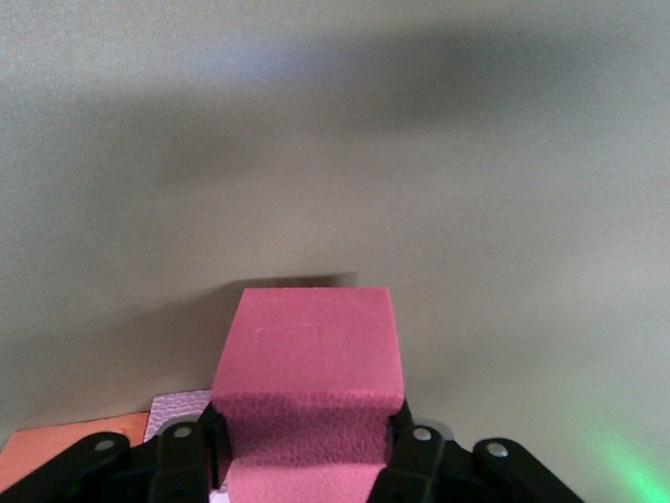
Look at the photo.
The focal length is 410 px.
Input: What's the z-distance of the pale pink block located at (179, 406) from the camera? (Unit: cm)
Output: roughly 19.9 cm
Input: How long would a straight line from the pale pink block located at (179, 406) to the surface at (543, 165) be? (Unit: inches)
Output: roughly 8.3 in
